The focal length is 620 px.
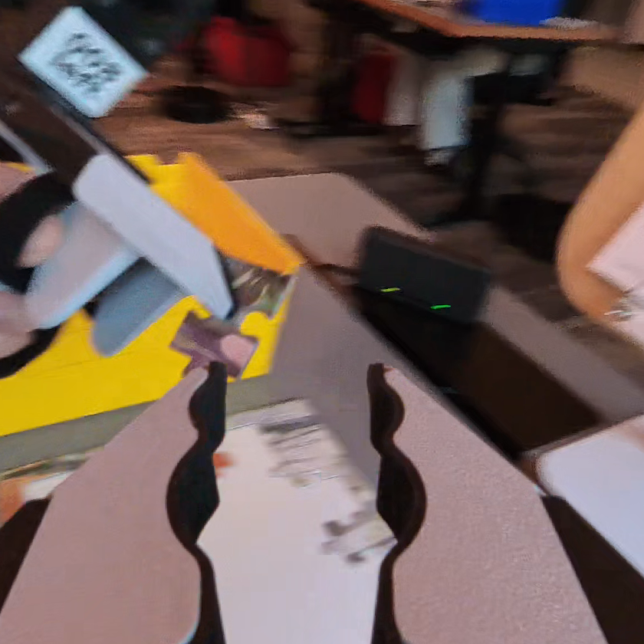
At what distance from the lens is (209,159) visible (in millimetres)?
2943

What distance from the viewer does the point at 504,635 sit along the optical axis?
0.067 meters

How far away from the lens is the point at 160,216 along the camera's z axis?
194 mm

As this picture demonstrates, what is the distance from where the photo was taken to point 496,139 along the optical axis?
2537 millimetres

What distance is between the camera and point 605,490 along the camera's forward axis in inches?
16.61
